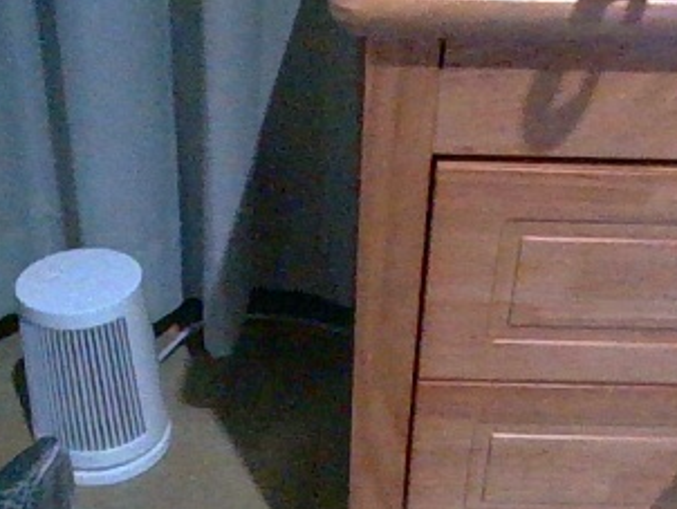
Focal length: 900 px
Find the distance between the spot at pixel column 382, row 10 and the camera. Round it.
It's 41 centimetres away.

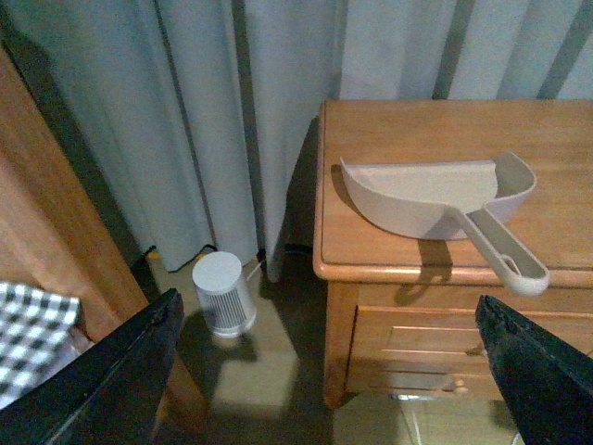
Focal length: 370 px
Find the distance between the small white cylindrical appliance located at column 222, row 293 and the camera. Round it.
It's 78 centimetres away.

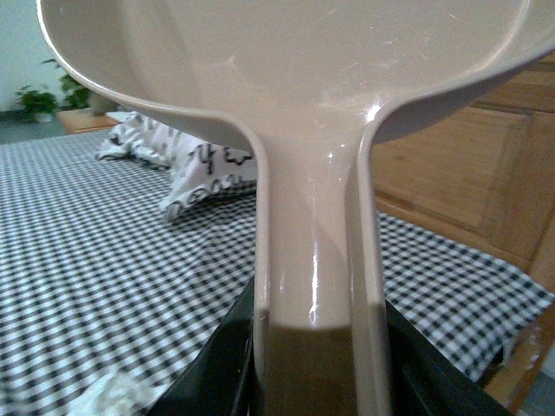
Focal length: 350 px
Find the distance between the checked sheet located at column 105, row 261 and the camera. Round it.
It's 59 centimetres away.

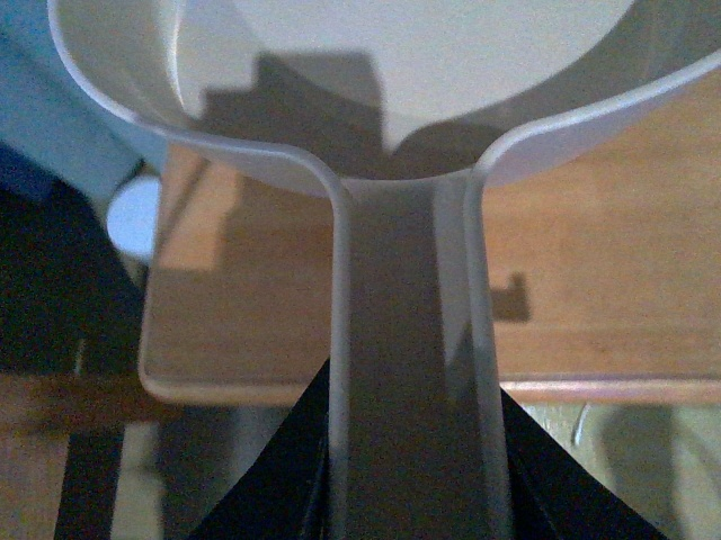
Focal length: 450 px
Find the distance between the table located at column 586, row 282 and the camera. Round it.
It's 21 centimetres away.

